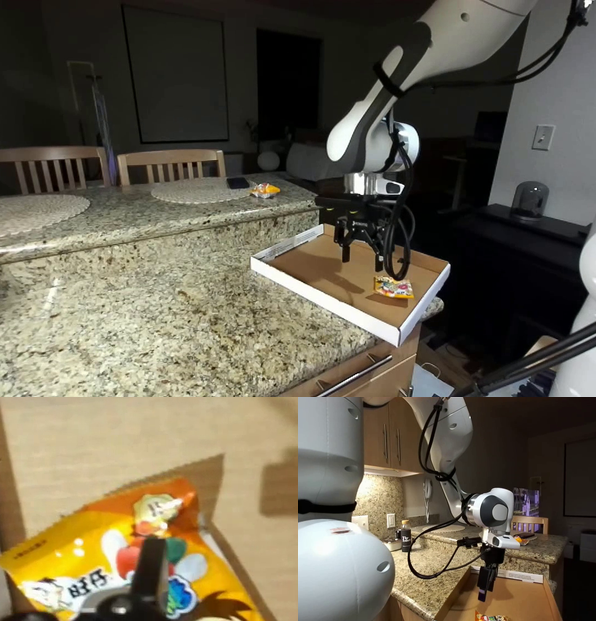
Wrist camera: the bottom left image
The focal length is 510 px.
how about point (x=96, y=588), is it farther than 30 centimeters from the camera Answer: no
